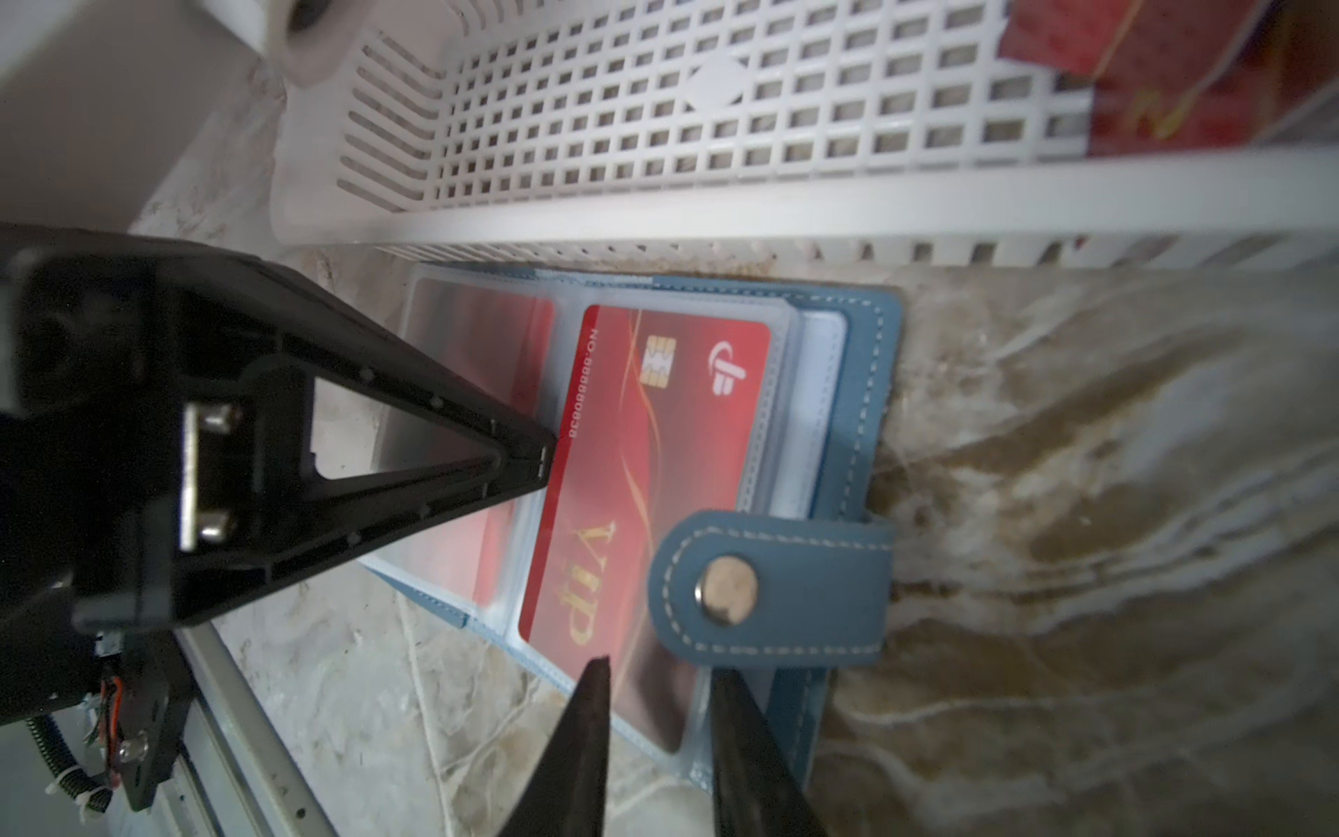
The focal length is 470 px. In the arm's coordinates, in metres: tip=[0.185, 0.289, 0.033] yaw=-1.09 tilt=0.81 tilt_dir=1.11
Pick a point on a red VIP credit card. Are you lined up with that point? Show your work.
Red VIP credit card: at (652, 448)
Spot straight below the gripper: (665, 676)
Error right in the picture ≈ -0.004 m
Error up in the picture ≈ 0.045 m
Picture right, in the arm's axes = (cos(yaw), sin(yaw)) = (cos(-1.09), sin(-1.09)) = (0.462, -0.887)
Picture up, in the arm's axes = (-sin(yaw), cos(yaw)) = (0.887, 0.462)
Move = error right * picture right + error up * picture up = -0.004 * (0.462, -0.887) + 0.045 * (0.887, 0.462) = (0.038, 0.024) m
Target = tip + move = (0.185, 0.289) + (0.038, 0.024) = (0.223, 0.313) m
Distance to move = sqrt(0.038^2 + 0.024^2) = 0.045 m
Lined up (within 0.02 m)? 0.045 >= 0.02, so no
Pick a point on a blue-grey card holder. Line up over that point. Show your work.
Blue-grey card holder: at (855, 406)
Spot straight below the gripper: (665, 676)
Error right in the picture ≈ 0.039 m
Error up in the picture ≈ 0.051 m
Picture right, in the arm's axes = (cos(yaw), sin(yaw)) = (cos(-1.09), sin(-1.09)) = (0.462, -0.887)
Picture up, in the arm's axes = (-sin(yaw), cos(yaw)) = (0.887, 0.462)
Move = error right * picture right + error up * picture up = 0.039 * (0.462, -0.887) + 0.051 * (0.887, 0.462) = (0.063, -0.011) m
Target = tip + move = (0.185, 0.289) + (0.063, -0.011) = (0.248, 0.278) m
Distance to move = sqrt(0.063^2 + (-0.011)^2) = 0.064 m
Lined up before moving (within 0.02 m)? 0.064 >= 0.02, so no
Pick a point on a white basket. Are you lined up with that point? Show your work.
White basket: at (652, 210)
Spot straight below the gripper: (665, 676)
Error right in the picture ≈ 0.016 m (as if seen from straight overhead; perspective puts the point's pixel left of the landing spot)
Error up in the picture ≈ 0.078 m
Picture right, in the arm's axes = (cos(yaw), sin(yaw)) = (cos(-1.09), sin(-1.09)) = (0.462, -0.887)
Picture up, in the arm's axes = (-sin(yaw), cos(yaw)) = (0.887, 0.462)
Move = error right * picture right + error up * picture up = 0.016 * (0.462, -0.887) + 0.078 * (0.887, 0.462) = (0.077, 0.022) m
Target = tip + move = (0.185, 0.289) + (0.077, 0.022) = (0.262, 0.311) m
Distance to move = sqrt(0.077^2 + 0.022^2) = 0.080 m
Lined up (within 0.02 m)? 0.080 >= 0.02, so no
